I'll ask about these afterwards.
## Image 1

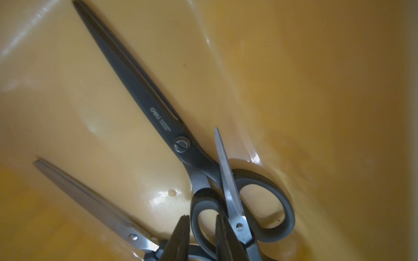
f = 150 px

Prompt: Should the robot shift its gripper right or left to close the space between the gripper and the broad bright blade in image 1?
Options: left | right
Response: left

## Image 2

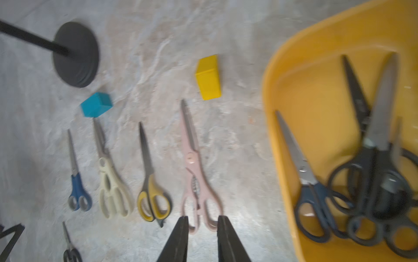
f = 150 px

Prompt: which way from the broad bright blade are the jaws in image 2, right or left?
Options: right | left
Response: left

